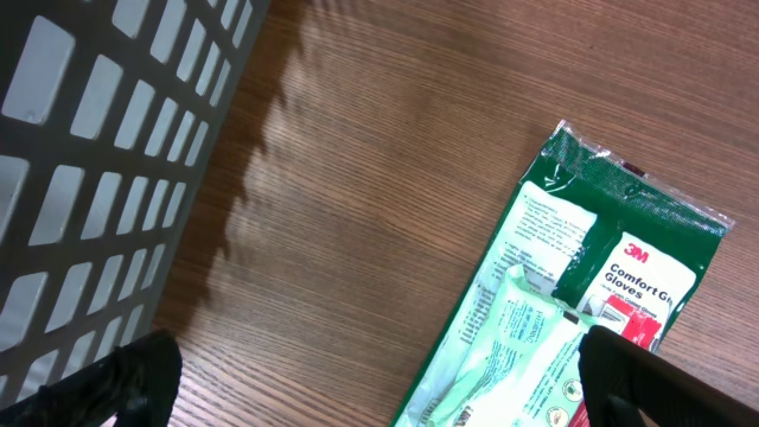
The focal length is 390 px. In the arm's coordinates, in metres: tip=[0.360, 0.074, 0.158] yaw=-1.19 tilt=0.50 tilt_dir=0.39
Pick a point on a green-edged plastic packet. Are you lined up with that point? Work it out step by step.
Green-edged plastic packet: pixel (612, 239)
Going straight down, the gripper lands at: (379, 273)
Error right in the picture ≈ 0.153 m
Error up in the picture ≈ 0.027 m
Picture right, in the arm's axes = (cos(yaw), sin(yaw)) = (cos(-1.19), sin(-1.19)) = (0.372, -0.928)
Picture up, in the arm's axes = (-sin(yaw), cos(yaw)) = (0.928, 0.372)
Move = error right * picture right + error up * picture up = 0.153 * (0.372, -0.928) + 0.027 * (0.928, 0.372) = (0.082, -0.132) m
Goal = tip + move = (0.360, 0.074) + (0.082, -0.132) = (0.442, -0.058) m
Length of the move = sqrt(0.082^2 + (-0.132)^2) = 0.155 m
Lined up (within 0.02 m)? 0.155 >= 0.02, so no
